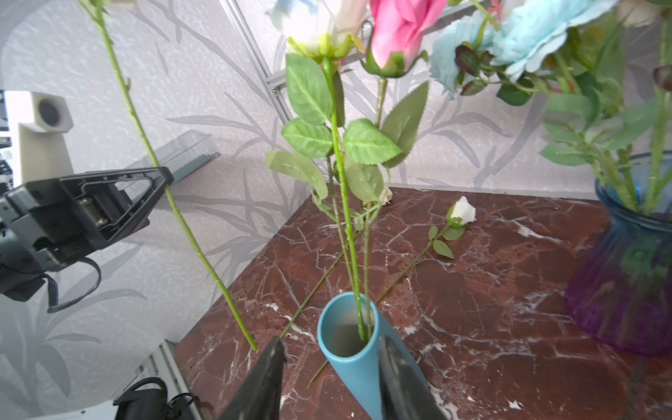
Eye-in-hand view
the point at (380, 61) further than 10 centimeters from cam yes
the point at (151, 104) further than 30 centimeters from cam yes
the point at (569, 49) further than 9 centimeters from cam yes
